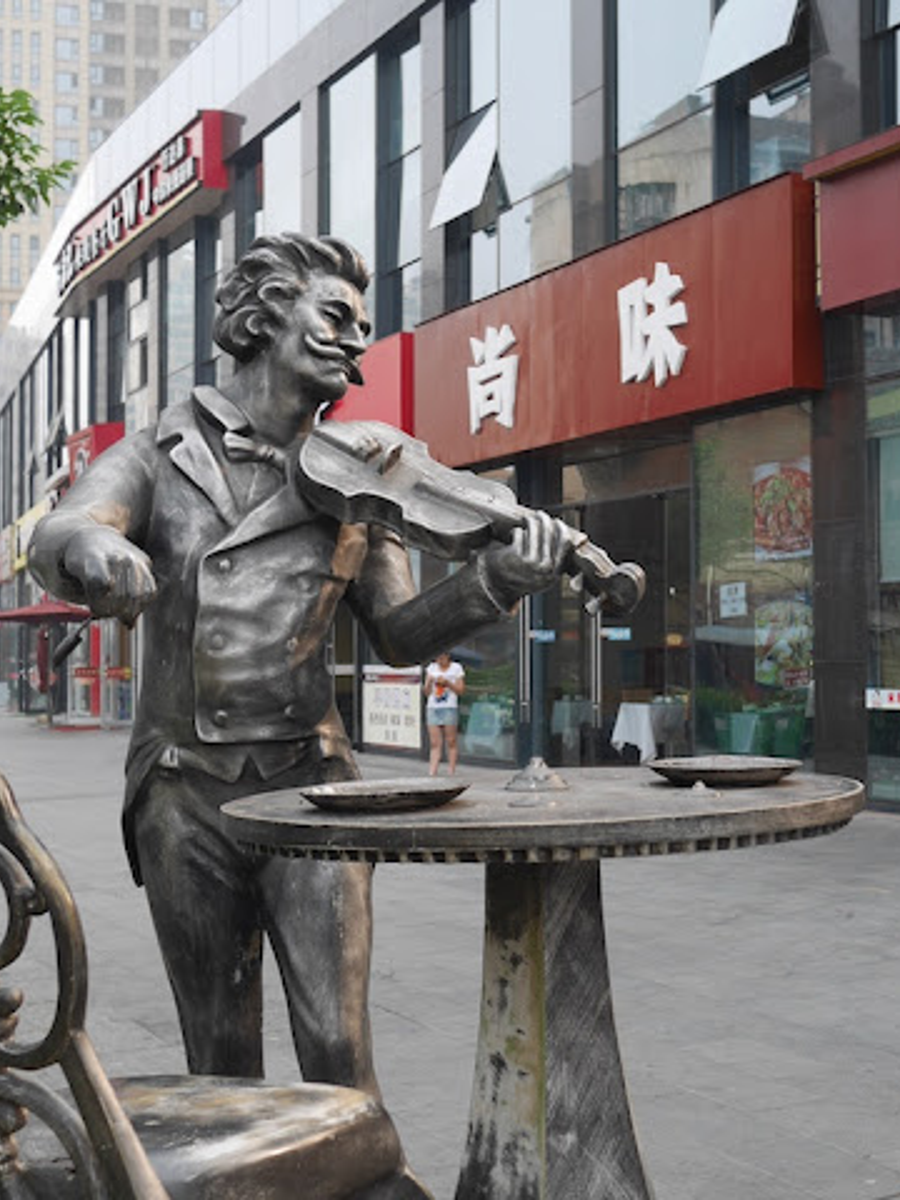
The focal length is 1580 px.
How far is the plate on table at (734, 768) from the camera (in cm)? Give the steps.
Edges: (651, 770), (801, 766)
Actual size ≈ 29.0 cm
Size in pixels = √((801 − 651)² + (770 − 766)²) = 150 px
Depth = focal length × actual size / size in pixels = 1580 × 29.0 / 150 = 305.5 cm
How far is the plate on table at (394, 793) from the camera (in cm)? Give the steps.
Edges: (300, 795), (467, 790)
Actual size ≈ 28.7 cm
Size in pixels = √((467 − 300)² + (795 − 790)²) = 167 px
Depth = focal length × actual size / size in pixels = 1580 × 28.7 / 167 = 271.5 cm
